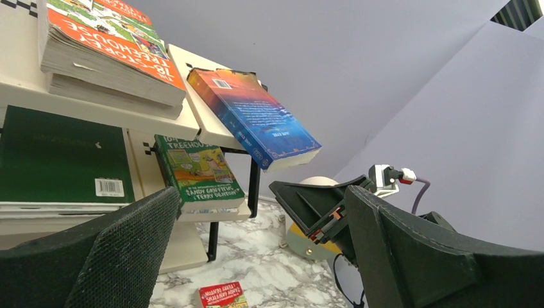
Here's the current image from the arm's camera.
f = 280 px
* **farther target (point [240, 233], point [104, 251]):** point [240, 233]
* **farther target (point [318, 44], point [447, 244]):** point [318, 44]
* **farther target (point [385, 124], point [64, 278]):** point [385, 124]
